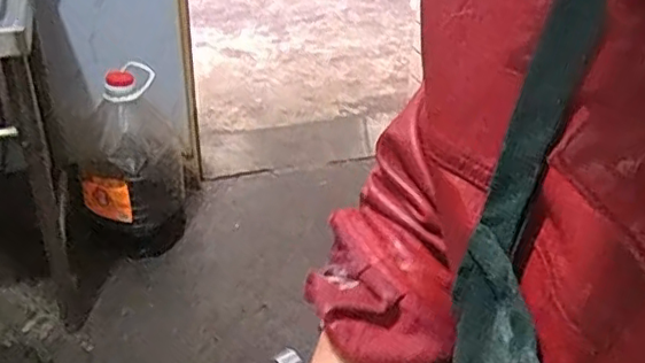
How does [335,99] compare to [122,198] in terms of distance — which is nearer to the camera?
[122,198]

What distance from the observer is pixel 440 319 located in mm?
364

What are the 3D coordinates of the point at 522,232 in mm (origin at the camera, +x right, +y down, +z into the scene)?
(71, 18, 239)

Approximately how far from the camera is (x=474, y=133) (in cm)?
26.7

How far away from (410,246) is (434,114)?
0.140 meters

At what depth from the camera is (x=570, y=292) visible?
211 mm

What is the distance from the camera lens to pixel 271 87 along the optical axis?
2907 millimetres

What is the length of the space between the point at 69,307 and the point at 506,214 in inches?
65.61

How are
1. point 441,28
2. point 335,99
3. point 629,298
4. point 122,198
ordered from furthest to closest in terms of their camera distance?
point 335,99, point 122,198, point 441,28, point 629,298

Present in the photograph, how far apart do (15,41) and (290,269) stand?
3.088ft

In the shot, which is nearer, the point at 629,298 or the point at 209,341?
the point at 629,298

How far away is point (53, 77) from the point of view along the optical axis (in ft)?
5.539

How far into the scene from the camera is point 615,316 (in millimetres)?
195

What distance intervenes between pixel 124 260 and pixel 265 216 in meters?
0.472

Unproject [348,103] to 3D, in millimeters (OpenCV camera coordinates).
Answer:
(107, -322, 2821)

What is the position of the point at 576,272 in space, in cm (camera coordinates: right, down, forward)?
(7.9, 2.8, 21.0)

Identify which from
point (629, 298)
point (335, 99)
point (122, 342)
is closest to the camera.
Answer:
point (629, 298)

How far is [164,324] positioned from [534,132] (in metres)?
1.603

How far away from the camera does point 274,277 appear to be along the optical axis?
73.55 inches

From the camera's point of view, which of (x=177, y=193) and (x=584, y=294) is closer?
(x=584, y=294)

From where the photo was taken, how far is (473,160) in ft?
0.881

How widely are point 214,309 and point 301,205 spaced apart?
1.846ft

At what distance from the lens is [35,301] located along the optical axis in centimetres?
173.0
